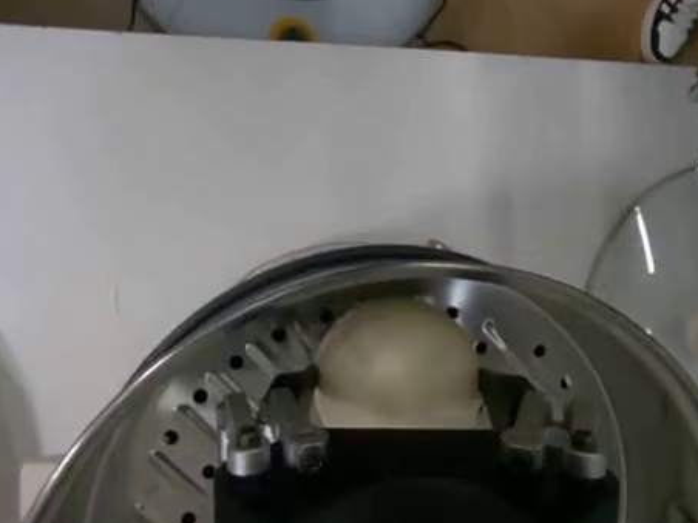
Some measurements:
The estimated depth of pixel (x=128, y=340) from the camera is 365 mm.
Comparing pixel (x=16, y=40) with pixel (x=308, y=312), the object at greater depth is pixel (x=16, y=40).
Comparing pixel (x=130, y=116) with pixel (x=664, y=469), the nearer to the camera is pixel (x=664, y=469).
The camera sees pixel (x=164, y=232) at a depth of 364 mm.
Pixel (x=493, y=34) sits 1099 mm from the camera.
The vector from pixel (x=16, y=40) to pixel (x=164, y=232) has a length of 152 mm.
